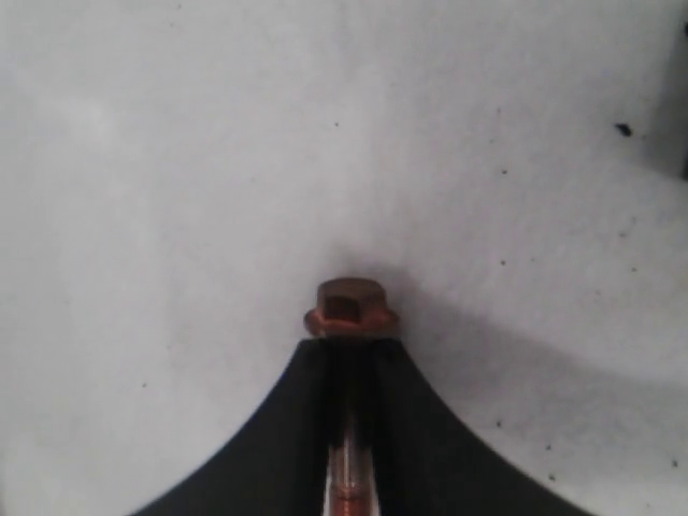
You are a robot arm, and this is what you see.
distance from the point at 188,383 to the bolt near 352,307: 0.055 m
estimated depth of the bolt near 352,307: 0.109 m
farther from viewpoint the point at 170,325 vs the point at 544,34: the point at 170,325
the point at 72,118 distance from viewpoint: 0.136 m
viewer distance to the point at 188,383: 0.137 m
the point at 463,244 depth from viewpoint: 0.117 m
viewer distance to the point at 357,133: 0.119 m
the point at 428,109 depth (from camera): 0.115 m
